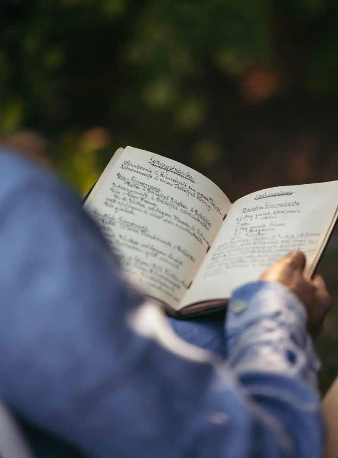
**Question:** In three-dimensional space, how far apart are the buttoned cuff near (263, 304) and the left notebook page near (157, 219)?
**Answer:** Somewhere around 0.31 m.

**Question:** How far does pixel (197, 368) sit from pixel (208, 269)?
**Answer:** About 0.40 m, straight-line.

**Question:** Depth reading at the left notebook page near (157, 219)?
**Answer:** It's 1.35 m away.

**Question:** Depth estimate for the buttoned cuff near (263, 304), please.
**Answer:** 1.08 m from the camera.

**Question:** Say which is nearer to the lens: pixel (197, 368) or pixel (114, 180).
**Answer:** The closer one is pixel (197, 368).

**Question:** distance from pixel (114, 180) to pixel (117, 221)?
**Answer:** About 0.08 m.

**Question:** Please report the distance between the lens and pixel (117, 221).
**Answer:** 1.35 m or so.

